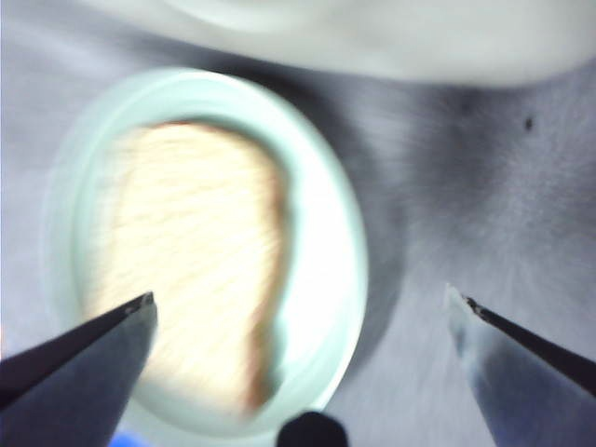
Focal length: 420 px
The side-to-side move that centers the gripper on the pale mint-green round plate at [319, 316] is 8 mm right.
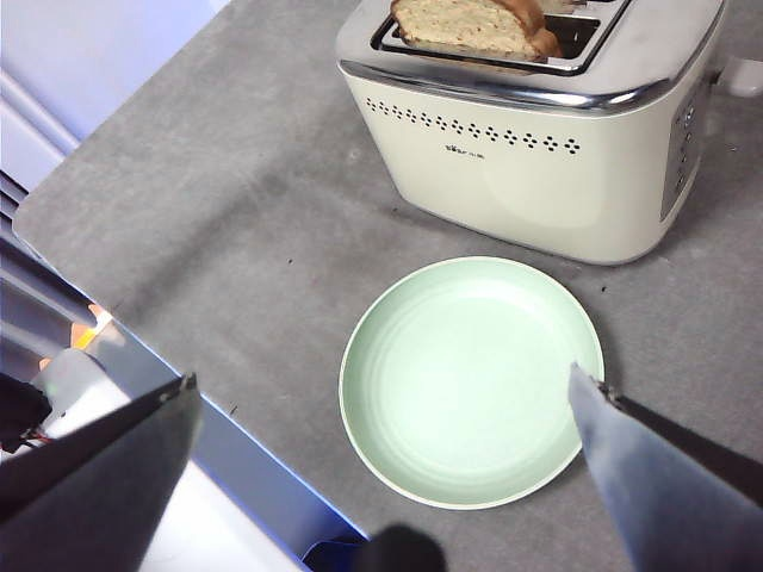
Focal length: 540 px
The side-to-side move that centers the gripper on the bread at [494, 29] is 63 mm right.
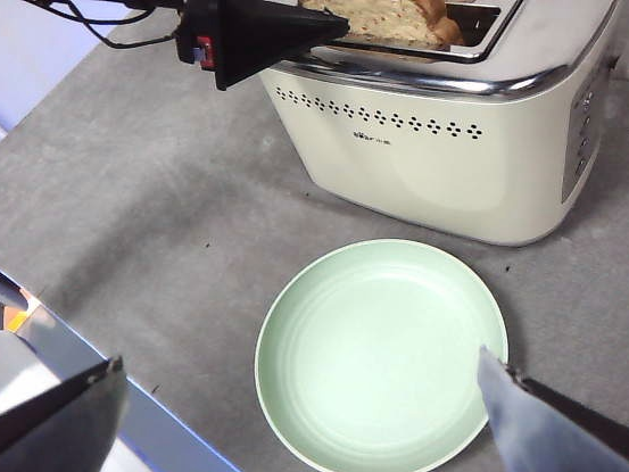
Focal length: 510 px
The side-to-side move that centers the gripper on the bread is 55 mm right.
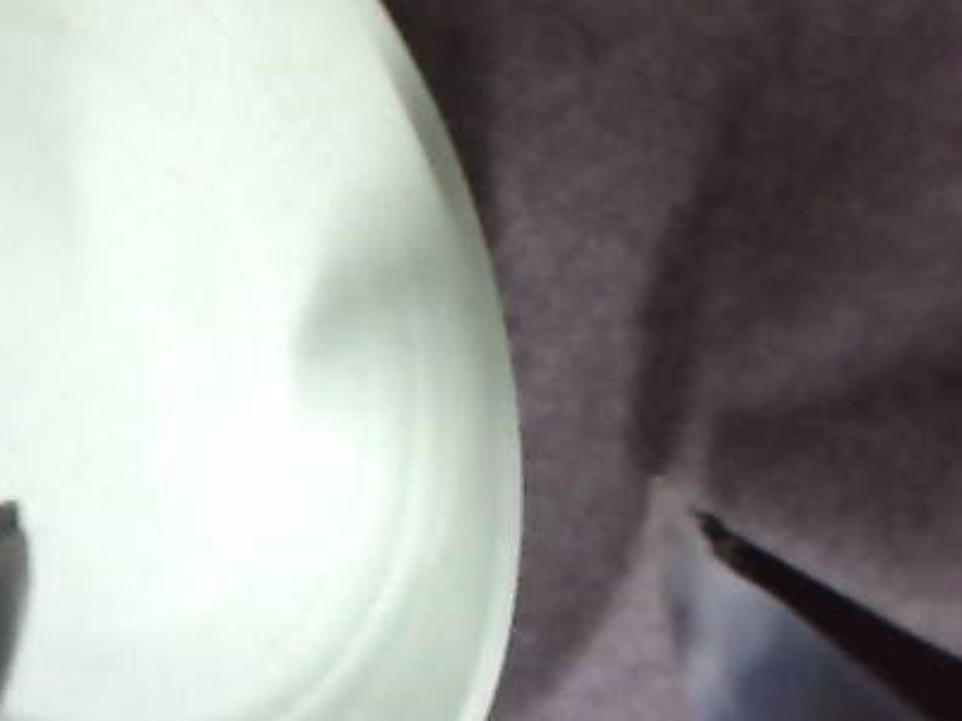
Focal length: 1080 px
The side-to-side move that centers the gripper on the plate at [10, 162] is 53 mm left.
